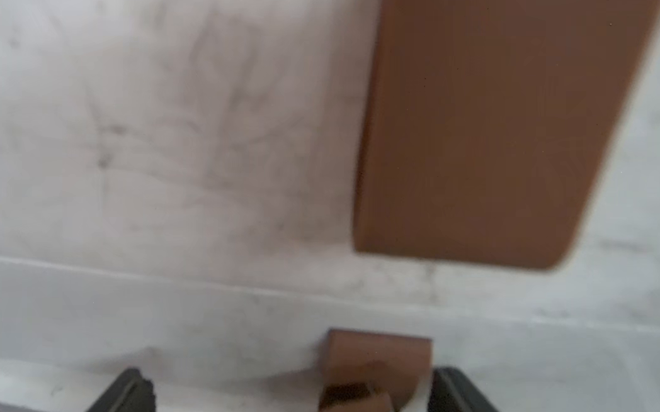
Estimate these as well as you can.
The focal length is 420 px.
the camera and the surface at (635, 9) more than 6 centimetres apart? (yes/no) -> no
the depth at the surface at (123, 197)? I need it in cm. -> 6.6 centimetres
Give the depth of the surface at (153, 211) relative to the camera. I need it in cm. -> 6.8 centimetres
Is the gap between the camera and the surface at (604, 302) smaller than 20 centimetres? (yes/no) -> yes
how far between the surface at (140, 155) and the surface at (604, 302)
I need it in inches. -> 3.2 inches
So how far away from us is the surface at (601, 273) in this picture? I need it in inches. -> 3.0 inches
